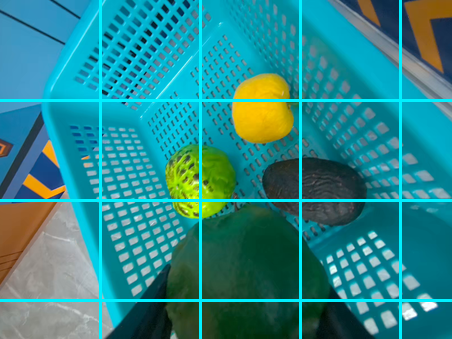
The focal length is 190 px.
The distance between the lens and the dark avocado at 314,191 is 15.2 cm.
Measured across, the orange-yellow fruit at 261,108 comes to 5.9 cm.
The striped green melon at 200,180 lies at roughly 17.3 cm from the camera.
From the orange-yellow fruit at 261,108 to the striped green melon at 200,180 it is 8.1 cm.
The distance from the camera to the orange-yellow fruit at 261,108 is 16.4 cm.
